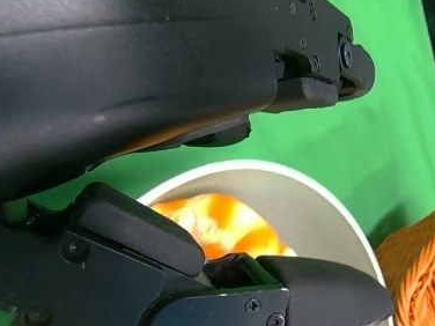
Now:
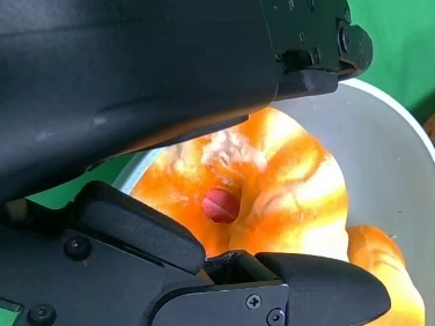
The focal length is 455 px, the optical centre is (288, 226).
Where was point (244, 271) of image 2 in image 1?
on the gripper
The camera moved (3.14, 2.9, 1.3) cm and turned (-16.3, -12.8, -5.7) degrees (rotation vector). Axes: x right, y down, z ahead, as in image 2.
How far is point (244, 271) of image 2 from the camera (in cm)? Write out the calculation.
Same point in image 1: it moves with the camera, so can't triangulate
Estimated depth ≈ 11.8 cm
